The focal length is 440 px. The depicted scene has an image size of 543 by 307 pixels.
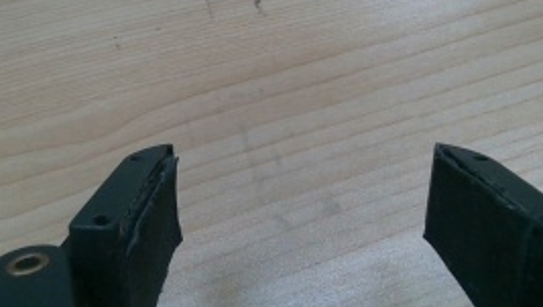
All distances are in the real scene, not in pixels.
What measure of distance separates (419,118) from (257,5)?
0.285ft

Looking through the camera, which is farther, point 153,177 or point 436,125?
point 436,125

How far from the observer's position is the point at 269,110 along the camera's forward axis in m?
0.164

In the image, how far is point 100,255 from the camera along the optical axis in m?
0.068

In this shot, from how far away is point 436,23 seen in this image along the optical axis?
181mm

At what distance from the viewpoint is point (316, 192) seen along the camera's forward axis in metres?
0.146

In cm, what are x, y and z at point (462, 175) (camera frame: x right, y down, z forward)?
(3.8, 0.4, 8.8)

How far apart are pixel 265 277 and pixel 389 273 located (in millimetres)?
37

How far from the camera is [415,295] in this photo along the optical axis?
0.128 meters

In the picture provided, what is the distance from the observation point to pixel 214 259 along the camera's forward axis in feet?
0.449

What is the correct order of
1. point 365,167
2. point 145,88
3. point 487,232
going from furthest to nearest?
1. point 145,88
2. point 365,167
3. point 487,232

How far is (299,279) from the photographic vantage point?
0.132 m

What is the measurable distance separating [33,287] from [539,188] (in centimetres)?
14.3

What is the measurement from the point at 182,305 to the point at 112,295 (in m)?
0.065

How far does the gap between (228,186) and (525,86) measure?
0.371ft

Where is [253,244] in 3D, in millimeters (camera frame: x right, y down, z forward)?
(-6, 29, 139)

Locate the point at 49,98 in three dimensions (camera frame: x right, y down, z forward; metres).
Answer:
(-0.089, -0.022, 0.174)

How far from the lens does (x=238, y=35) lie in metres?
0.185

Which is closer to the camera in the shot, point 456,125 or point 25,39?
point 456,125

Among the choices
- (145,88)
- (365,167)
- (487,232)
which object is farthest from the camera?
(145,88)

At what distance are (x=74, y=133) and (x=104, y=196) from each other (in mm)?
101

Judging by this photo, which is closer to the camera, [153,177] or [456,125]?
[153,177]

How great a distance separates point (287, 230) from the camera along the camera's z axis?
140mm
